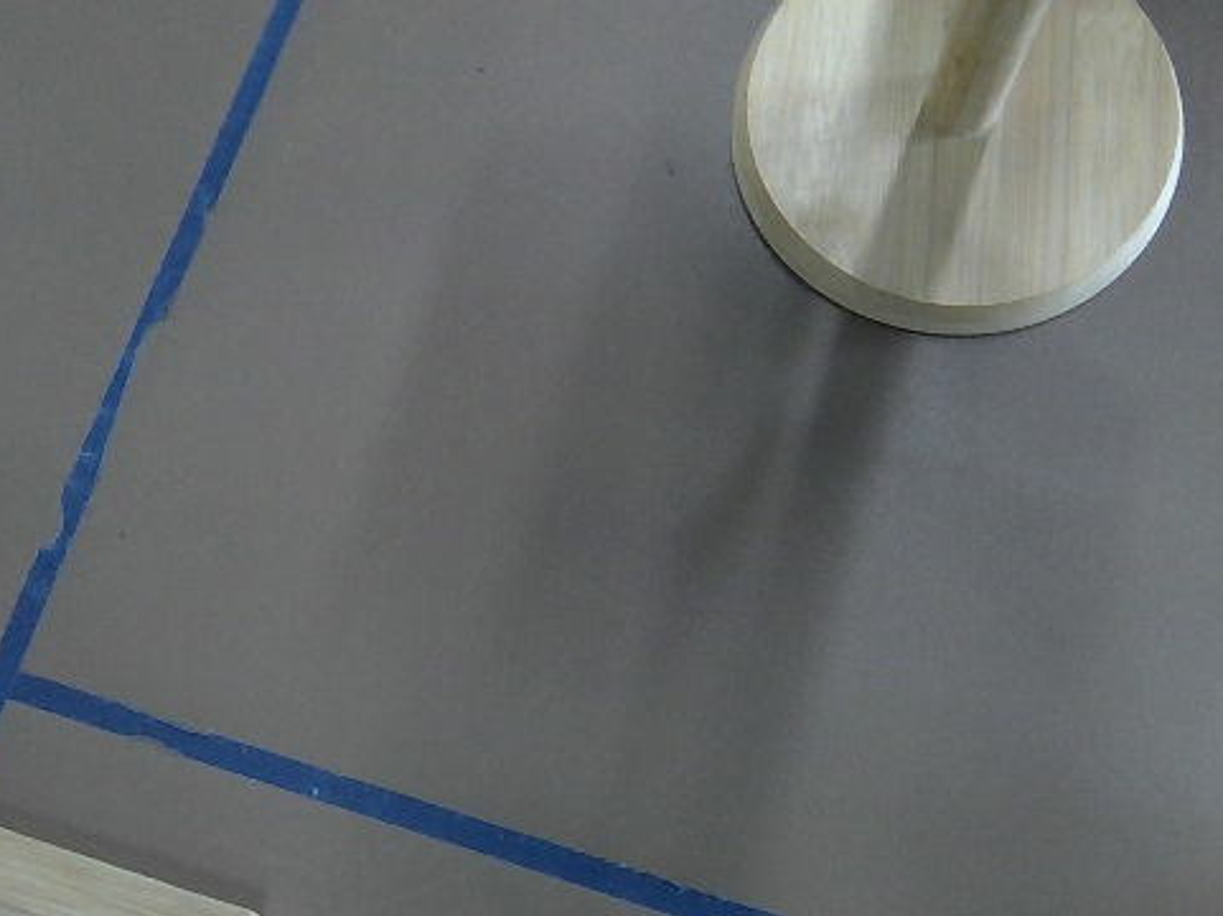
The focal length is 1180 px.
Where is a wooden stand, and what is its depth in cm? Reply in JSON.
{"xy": [957, 164], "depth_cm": 39.2}
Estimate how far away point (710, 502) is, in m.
0.384
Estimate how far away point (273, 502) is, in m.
0.391
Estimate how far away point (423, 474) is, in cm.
39.1
